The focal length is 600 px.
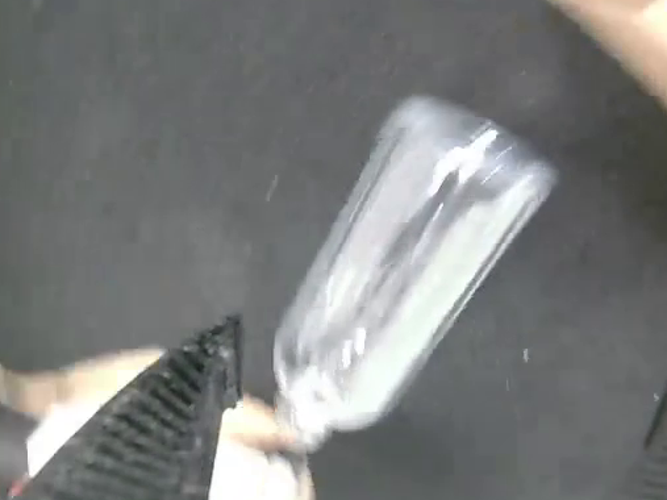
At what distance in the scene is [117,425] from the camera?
0.303ft

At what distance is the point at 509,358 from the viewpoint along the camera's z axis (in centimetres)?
19.7

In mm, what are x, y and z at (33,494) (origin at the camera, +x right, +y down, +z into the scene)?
(-41, 34, 80)

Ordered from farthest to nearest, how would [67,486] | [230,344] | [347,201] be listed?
[347,201] → [230,344] → [67,486]

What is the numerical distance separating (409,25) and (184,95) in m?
0.06

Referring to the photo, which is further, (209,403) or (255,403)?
(255,403)

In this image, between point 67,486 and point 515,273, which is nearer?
point 67,486

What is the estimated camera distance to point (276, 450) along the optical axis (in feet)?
0.73

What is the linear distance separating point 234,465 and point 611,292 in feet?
0.44

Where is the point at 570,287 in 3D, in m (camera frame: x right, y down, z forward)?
(0.070, 0.011, 0.182)

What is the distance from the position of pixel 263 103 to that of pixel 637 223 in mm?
107

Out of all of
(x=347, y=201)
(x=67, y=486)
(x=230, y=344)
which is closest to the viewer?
(x=67, y=486)

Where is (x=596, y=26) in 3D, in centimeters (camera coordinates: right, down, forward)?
(6.1, -5.2, 14.5)

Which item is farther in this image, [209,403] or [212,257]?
[212,257]

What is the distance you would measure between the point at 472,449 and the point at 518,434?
1.7 cm

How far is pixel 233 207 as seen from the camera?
173 millimetres

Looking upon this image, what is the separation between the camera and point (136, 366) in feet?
0.68

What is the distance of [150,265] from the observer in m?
0.18

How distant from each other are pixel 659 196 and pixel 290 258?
10.3 cm

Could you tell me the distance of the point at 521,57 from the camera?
0.490ft

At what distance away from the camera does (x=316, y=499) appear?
23.7 centimetres

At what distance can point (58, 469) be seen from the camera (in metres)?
0.08

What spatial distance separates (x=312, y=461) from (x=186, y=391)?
0.448 ft
